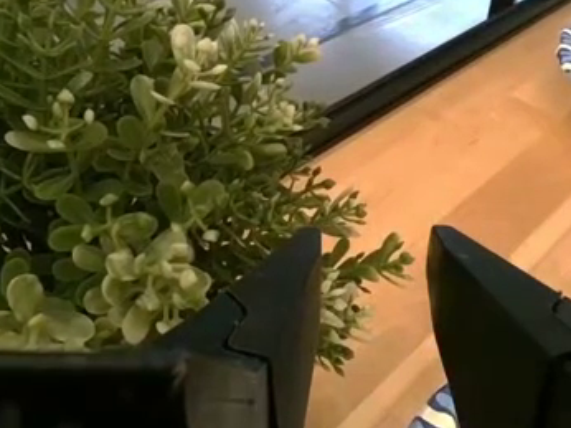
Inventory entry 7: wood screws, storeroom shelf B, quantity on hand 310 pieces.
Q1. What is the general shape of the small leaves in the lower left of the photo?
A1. Rounded or oval

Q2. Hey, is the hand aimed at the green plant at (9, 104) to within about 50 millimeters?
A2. nope

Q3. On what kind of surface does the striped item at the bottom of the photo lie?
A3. The striped item lies on a light wooden surface.

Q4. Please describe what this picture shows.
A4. The picture shows the dark jaws of a gripper near a leafy green plant, with a light wooden surface and parts of striped items also in view.

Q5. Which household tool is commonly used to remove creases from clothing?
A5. A clothes iron

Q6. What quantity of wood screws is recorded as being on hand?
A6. The recorded quantity of wood screws on hand is 310 pieces.

